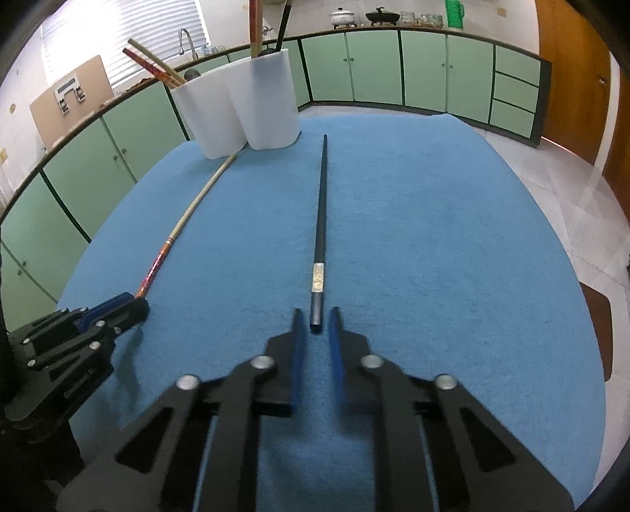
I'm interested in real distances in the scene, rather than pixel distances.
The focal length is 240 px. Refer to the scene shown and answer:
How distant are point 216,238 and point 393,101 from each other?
2108mm

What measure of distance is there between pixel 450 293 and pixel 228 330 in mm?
132

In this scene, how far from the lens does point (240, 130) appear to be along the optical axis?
0.921 feet

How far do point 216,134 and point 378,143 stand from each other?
20.5 cm

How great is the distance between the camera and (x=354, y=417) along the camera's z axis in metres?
0.093

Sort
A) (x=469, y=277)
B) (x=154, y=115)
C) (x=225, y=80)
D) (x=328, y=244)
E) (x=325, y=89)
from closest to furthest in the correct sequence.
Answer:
(x=469, y=277) → (x=328, y=244) → (x=225, y=80) → (x=154, y=115) → (x=325, y=89)

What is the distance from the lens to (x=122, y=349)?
0.132 m

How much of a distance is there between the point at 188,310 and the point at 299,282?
80mm

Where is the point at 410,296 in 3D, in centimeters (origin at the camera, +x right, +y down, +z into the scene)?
(5.3, 2.1, 12.8)

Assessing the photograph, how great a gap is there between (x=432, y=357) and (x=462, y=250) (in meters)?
0.076

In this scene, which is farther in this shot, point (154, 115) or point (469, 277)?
point (154, 115)

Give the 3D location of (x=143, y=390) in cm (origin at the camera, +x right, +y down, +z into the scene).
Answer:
(-11.4, 8.7, 11.1)

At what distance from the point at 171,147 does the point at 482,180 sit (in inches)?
61.99

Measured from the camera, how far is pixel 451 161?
20.8 cm

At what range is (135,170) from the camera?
1043 millimetres

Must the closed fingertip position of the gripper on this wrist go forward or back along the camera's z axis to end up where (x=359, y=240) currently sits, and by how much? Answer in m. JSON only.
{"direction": "forward", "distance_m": 0.031}

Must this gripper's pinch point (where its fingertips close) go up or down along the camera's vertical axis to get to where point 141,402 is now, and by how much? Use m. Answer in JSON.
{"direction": "down", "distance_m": 0.057}

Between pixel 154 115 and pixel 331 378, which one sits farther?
pixel 154 115

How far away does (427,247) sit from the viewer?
0.147m

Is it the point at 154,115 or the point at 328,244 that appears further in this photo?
the point at 154,115

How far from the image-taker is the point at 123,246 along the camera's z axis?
0.217 metres

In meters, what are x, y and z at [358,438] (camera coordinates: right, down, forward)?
(0.019, 0.082, 0.086)

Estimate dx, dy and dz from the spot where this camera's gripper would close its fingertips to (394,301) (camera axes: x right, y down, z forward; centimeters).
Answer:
(4.2, -1.3, -0.1)

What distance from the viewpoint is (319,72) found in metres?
1.771

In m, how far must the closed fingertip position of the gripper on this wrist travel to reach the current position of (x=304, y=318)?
0.008

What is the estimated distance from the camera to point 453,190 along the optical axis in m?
0.179

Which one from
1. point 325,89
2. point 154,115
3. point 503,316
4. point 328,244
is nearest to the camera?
point 503,316
